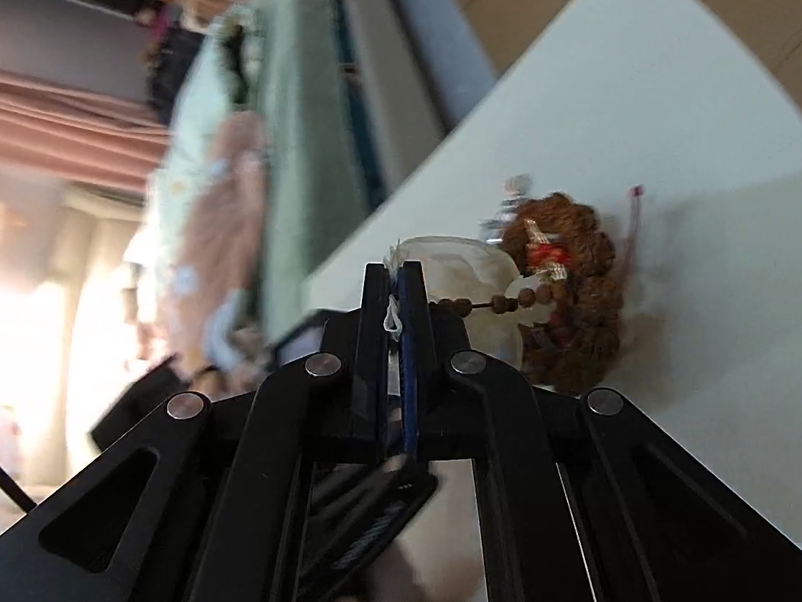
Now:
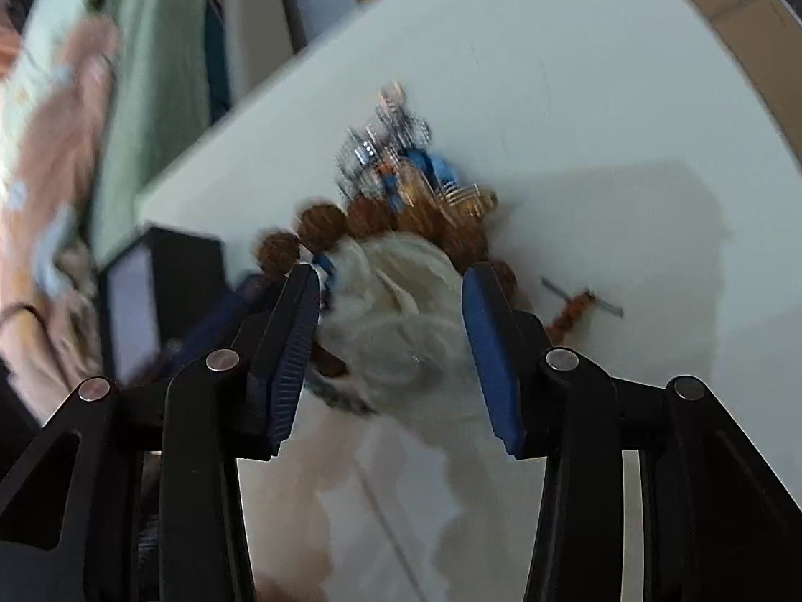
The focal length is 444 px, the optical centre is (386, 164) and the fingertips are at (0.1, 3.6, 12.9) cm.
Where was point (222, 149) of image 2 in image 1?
[381, 229]
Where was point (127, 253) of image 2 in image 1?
[299, 332]
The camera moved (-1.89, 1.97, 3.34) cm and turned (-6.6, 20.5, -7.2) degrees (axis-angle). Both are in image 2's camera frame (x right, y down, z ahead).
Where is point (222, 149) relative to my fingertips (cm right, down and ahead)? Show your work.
Same point in image 1: (381, 229)
Lens distortion: too large to triangulate
Depth ≈ 30.8 cm
Right of the camera ≈ -12.0 cm
Down from the camera ≈ -1.2 cm
From the fingertips = (right, down, depth) - fingertips = (-12.0, -1.2, 30.8) - (0.1, 3.6, 12.9) = (-12.1, -4.8, 17.9) cm
Is that point where the fingertips would close? no
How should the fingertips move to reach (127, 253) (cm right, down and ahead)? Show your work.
Same point in image 1: (299, 332)
Lens distortion: too large to triangulate
Depth ≈ 24.9 cm
Right of the camera ≈ -16.9 cm
Down from the camera ≈ 5.8 cm
From the fingertips = (right, down, depth) - fingertips = (-16.9, 5.8, 24.9) - (0.1, 3.6, 12.9) = (-17.0, 2.2, 12.0) cm
Is that point where the fingertips would close? no
